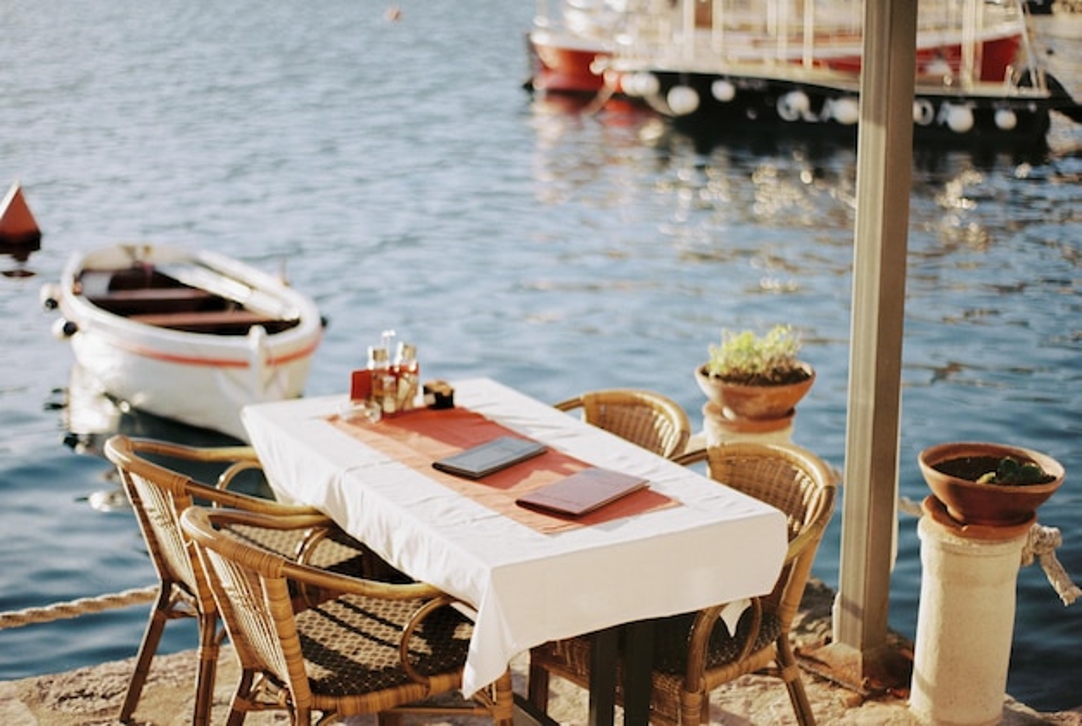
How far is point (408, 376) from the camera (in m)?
4.31
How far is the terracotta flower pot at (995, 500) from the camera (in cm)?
400.4
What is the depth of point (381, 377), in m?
4.27
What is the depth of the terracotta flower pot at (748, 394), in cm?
507.4
